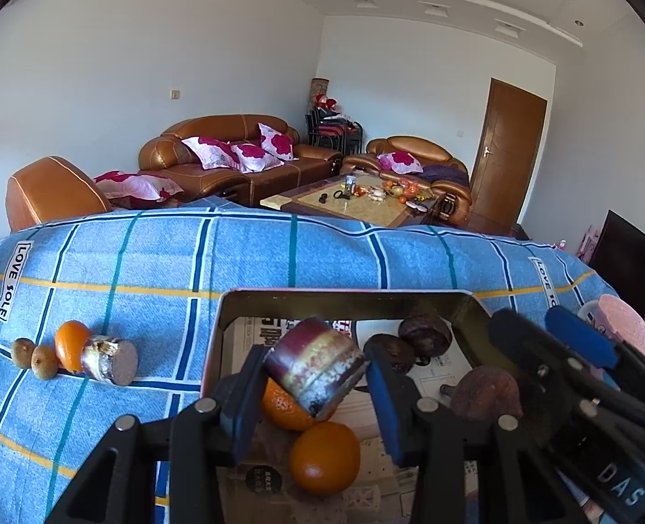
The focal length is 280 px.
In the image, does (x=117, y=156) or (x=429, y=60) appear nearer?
(x=117, y=156)

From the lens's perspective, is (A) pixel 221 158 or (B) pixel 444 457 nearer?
(B) pixel 444 457

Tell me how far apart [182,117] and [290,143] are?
1241mm

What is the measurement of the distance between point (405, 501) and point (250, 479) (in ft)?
0.28

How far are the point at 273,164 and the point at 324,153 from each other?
1.02m

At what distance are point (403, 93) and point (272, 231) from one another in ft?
13.64

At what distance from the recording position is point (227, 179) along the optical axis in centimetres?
177.6

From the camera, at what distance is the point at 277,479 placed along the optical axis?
0.371ft

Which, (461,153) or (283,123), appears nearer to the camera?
(283,123)

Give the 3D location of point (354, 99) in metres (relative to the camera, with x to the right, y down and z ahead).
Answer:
(0.485, -2.468, 3.685)

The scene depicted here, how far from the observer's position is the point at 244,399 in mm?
81

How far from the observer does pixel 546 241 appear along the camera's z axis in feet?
8.28

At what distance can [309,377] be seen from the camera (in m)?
0.09

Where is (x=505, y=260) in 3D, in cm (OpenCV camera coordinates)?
(20.9, -0.6, 26.9)

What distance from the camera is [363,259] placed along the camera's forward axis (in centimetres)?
24.1

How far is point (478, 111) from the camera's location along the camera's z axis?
120.65 inches

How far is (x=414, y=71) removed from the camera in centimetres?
317.6

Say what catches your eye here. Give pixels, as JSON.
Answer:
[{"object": "tray", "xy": [219, 330]}]
